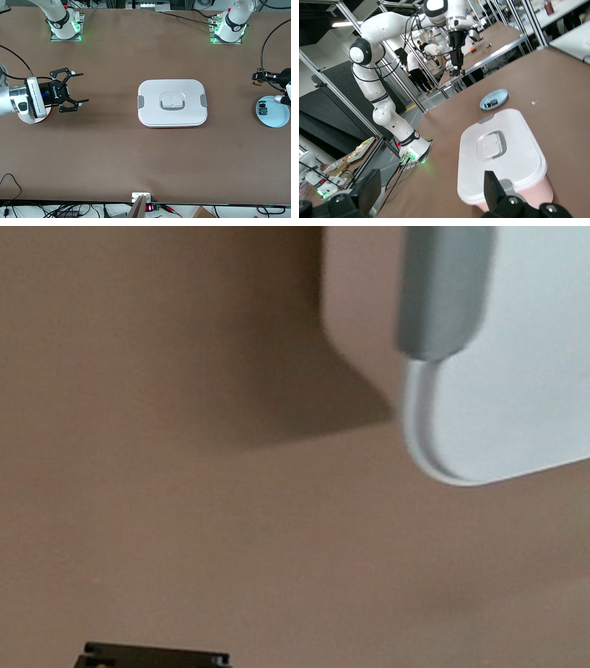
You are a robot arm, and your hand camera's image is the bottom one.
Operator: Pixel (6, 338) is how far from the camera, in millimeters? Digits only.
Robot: 393
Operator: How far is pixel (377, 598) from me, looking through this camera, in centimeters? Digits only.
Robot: 64.3
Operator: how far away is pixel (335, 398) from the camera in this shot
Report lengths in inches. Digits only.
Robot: 20.4
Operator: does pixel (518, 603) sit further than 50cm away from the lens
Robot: Yes
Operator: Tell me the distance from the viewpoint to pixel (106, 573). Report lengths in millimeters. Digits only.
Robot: 498
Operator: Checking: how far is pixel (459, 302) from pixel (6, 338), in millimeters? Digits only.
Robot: 241
